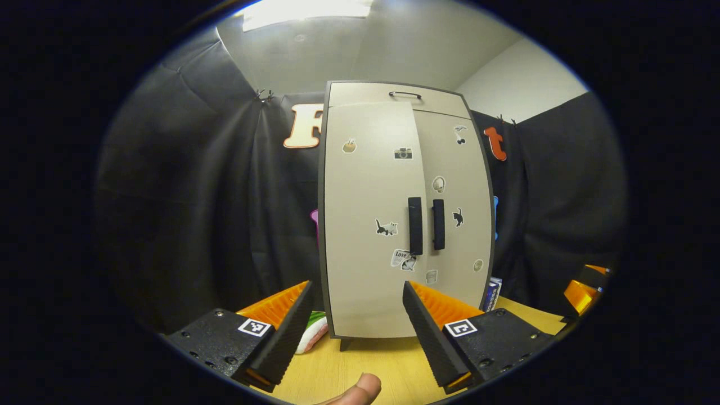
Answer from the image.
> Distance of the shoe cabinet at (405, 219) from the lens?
It's roughly 37.4 centimetres from the lens.
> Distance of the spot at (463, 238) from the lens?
It's roughly 43.6 centimetres from the lens.
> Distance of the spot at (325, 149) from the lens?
It's roughly 45.7 centimetres from the lens.
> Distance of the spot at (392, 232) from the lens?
It's roughly 37.8 centimetres from the lens.
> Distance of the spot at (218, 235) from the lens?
It's roughly 47.7 centimetres from the lens.
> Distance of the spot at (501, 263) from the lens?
It's roughly 75.9 centimetres from the lens.
